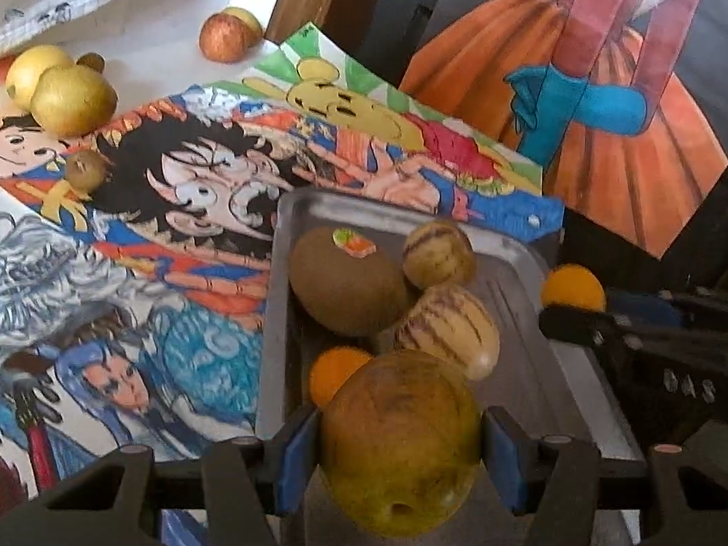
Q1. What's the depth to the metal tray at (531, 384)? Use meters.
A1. 0.29 m from the camera.

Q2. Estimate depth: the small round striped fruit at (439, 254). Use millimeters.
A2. About 296 mm.

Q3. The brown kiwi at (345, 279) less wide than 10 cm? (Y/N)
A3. Y

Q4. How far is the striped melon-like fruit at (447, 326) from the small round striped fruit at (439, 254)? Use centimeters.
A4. Best guess: 7 cm.

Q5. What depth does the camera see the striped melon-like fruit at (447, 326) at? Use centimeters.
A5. 23 cm, roughly.

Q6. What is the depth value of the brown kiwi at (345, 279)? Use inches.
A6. The depth is 9 in.

